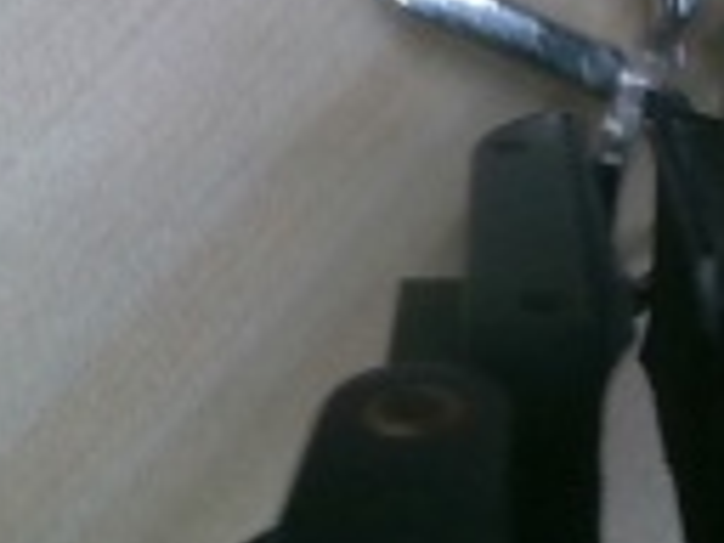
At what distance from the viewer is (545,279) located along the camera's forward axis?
0.078 metres

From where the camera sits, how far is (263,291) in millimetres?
117

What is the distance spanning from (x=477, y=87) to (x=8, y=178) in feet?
0.143

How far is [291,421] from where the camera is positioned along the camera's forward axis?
0.119 meters

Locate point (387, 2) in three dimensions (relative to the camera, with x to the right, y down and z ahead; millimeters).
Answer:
(3, -25, 114)

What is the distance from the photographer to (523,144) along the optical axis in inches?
4.28

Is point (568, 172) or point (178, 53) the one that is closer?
point (568, 172)

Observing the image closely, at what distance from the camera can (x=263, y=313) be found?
11.7 centimetres

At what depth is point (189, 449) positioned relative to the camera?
4.67 inches

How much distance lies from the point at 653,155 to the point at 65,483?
61 millimetres

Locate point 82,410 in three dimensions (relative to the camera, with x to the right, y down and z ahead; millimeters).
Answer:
(-25, 12, 117)

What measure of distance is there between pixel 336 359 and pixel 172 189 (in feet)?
0.072

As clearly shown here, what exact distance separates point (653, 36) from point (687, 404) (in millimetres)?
44

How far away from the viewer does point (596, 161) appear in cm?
10.1

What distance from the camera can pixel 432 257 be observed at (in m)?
0.118

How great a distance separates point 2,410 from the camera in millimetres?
117

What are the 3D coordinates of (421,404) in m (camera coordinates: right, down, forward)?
(0.004, 0.007, 0.071)

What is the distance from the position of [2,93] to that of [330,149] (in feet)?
0.097
